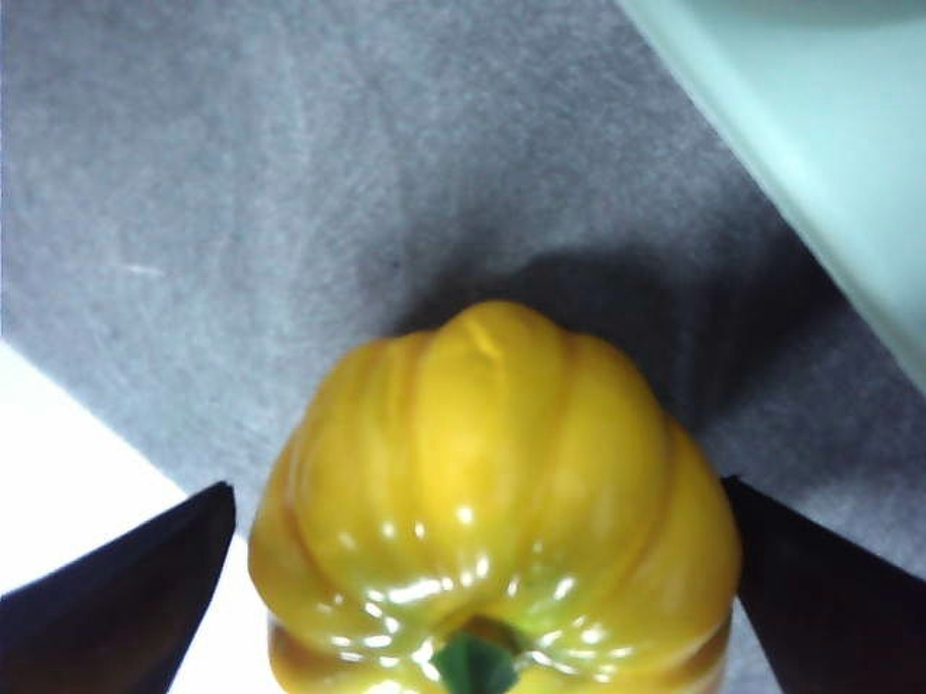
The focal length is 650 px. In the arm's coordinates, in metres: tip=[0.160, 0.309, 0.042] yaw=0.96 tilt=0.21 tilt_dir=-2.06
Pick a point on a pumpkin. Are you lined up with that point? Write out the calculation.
Pumpkin: pixel (492, 490)
Going straight down, the gripper lands at: (480, 501)
Gap right in the image ≈ 0.006 m
Gap up in the image ≈ 0.024 m
Image right, in the arm's axes = (cos(yaw), sin(yaw)) = (cos(0.96), sin(0.96)) = (0.574, 0.819)
Image up, in the arm's axes = (-sin(yaw), cos(yaw)) = (-0.819, 0.574)
Move = gap right × image right + gap up × image up = 0.006 × (0.574, 0.819) + 0.024 × (-0.819, 0.574) = (-0.016, 0.019) m
New position = tip + move = (0.160, 0.309) + (-0.016, 0.019) = (0.144, 0.328) m
Distance to move = √((-0.016)² + 0.019²) = 0.025 m
Lined up (within 0.02 m)? 0.025 ≥ 0.02, so no
